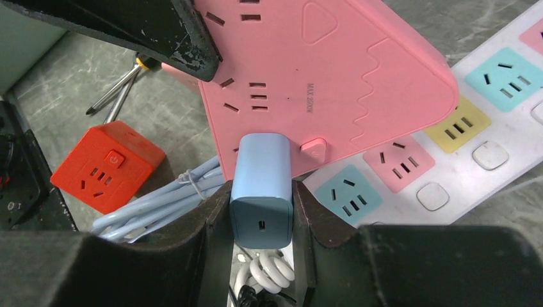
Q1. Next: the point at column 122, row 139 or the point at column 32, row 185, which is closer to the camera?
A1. The point at column 122, row 139.

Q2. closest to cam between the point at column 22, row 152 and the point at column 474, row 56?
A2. The point at column 474, row 56.

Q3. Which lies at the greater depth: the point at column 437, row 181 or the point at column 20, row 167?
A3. The point at column 20, row 167.

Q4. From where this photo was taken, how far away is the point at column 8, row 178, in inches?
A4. 13.8 inches.

